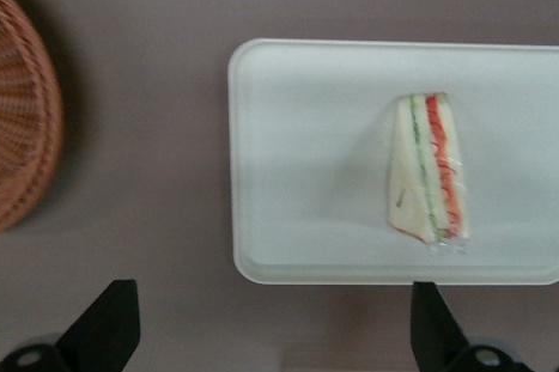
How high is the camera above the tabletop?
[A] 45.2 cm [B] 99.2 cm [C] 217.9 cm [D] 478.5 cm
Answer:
[A] 45.2 cm
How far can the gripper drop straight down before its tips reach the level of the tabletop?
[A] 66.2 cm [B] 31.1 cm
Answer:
[B] 31.1 cm
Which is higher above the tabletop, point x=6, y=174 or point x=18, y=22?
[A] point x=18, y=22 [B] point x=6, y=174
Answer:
[A] point x=18, y=22
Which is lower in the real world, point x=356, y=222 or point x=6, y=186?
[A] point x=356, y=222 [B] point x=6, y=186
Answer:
[A] point x=356, y=222
